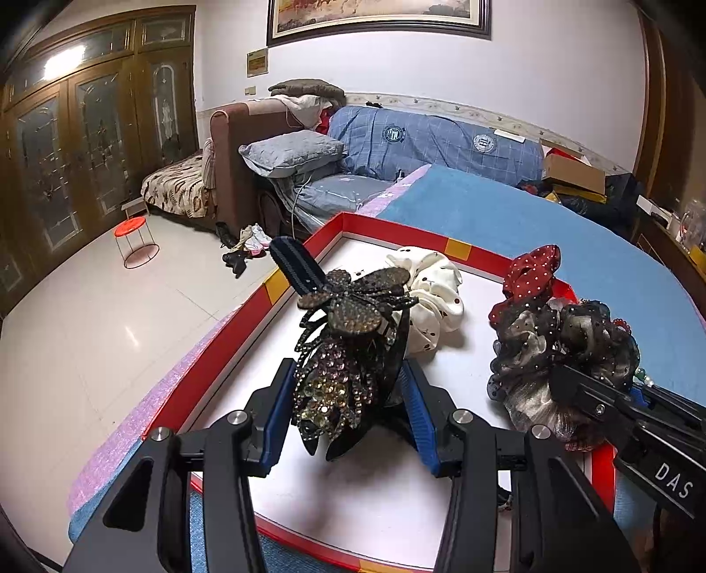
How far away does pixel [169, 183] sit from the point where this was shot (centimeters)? That's 178.0 centimeters.
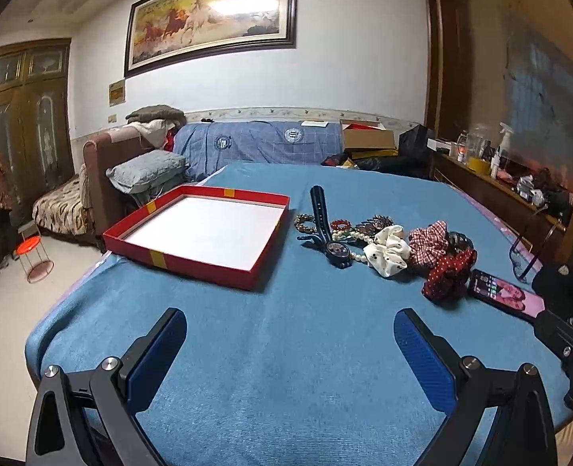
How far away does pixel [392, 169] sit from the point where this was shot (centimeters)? That's 141.6 centimeters.
